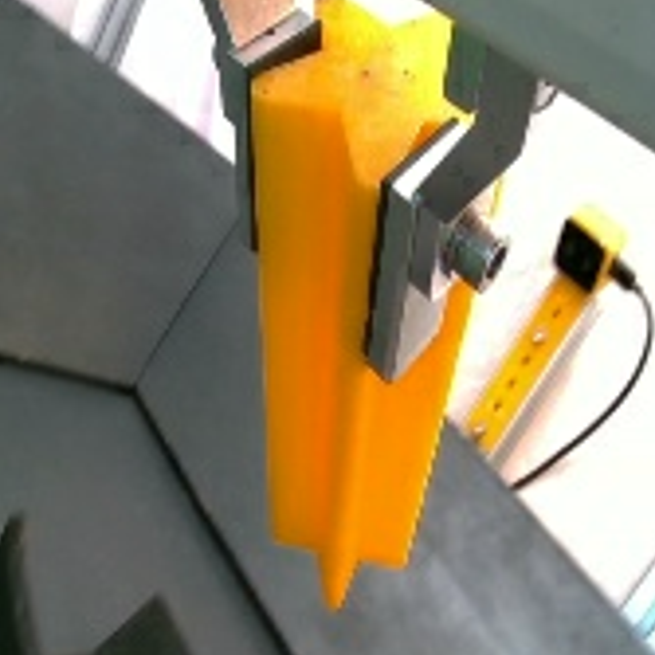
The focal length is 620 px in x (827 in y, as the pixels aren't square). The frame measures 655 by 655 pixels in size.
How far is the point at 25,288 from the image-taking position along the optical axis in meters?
0.445

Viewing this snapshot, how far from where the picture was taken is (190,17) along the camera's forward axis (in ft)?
3.128

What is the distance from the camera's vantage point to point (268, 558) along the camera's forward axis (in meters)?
0.439

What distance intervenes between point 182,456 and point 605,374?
0.374 meters

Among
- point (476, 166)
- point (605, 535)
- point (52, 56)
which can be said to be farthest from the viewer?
point (605, 535)

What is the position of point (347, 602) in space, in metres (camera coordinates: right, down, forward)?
(0.014, 0.145, 0.424)

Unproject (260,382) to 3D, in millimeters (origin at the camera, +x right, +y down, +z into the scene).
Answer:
(-58, 36, 534)

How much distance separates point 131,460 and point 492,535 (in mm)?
277

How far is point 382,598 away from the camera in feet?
1.401

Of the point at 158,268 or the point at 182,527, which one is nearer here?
the point at 182,527

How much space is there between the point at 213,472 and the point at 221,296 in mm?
155

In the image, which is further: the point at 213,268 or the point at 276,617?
the point at 213,268

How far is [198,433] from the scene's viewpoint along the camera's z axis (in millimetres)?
499

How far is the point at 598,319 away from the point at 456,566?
238 mm

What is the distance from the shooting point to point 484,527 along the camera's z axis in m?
0.464

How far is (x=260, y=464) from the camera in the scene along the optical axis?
19.06 inches

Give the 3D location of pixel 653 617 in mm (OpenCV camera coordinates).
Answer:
(250, 167, 469)

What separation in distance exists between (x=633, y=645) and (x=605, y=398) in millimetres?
183

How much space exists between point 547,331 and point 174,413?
32.7cm

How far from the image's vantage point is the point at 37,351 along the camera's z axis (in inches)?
17.69

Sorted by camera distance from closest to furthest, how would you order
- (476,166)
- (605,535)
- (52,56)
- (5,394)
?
(476,166) → (5,394) → (52,56) → (605,535)

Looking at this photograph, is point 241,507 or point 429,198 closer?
point 429,198

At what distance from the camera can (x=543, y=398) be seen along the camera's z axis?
579 mm
